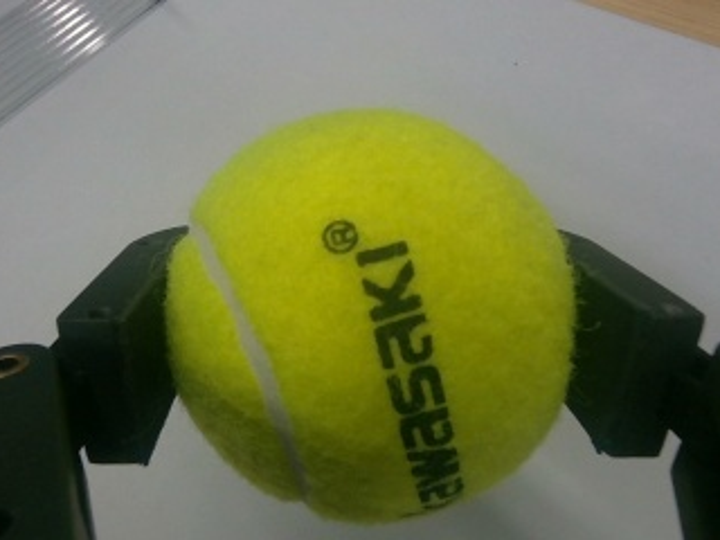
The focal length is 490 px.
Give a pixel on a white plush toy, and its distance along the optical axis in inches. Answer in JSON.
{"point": null, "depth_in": null}
The spot at pixel (383, 289) nearer to the lens than the spot at pixel (552, 75)? Answer in JSON.
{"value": true}
Could you estimate how far the yellow tennis ball @ (374, 313) is from the camera? In inches, please. Answer in JSON.
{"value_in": 1.9}
